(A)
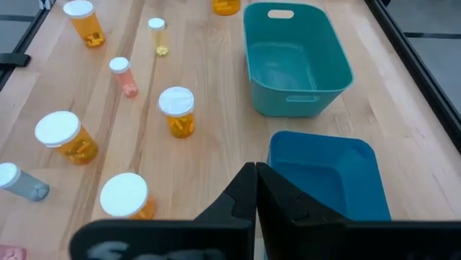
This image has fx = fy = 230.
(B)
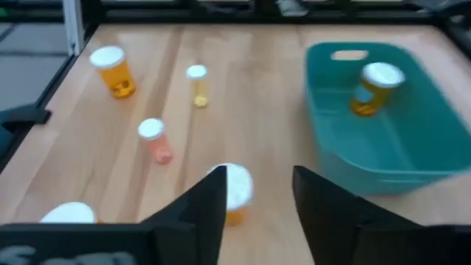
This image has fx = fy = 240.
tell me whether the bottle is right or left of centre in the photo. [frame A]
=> Left
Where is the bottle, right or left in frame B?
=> Right
